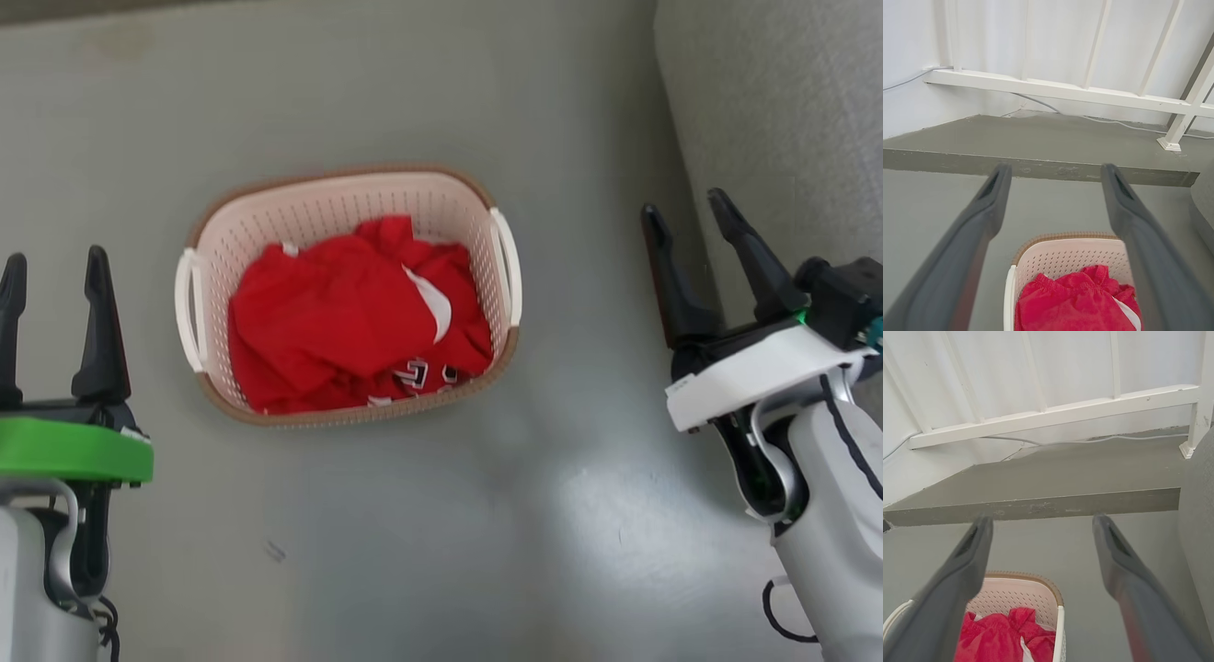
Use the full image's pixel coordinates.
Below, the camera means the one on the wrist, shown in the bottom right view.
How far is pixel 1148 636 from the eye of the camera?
62 mm

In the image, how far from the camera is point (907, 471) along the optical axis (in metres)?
0.82

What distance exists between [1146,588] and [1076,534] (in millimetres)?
583

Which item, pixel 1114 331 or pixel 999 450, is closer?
pixel 1114 331

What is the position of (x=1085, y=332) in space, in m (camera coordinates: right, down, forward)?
(0.111, -0.492, 0.759)

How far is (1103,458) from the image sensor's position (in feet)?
2.53

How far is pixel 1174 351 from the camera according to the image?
0.76m

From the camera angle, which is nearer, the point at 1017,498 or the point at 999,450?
the point at 1017,498

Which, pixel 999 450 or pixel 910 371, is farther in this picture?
pixel 999 450

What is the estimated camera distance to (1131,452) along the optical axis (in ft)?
2.51

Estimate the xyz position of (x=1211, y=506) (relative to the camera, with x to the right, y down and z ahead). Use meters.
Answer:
(0.198, 0.012, 0.312)

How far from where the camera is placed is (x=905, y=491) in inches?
33.43

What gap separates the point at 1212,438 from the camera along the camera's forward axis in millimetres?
351

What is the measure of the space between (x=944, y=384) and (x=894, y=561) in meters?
0.57

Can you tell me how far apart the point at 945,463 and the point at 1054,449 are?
1.306ft

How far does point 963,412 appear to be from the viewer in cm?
85.3

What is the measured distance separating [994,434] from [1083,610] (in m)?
0.52
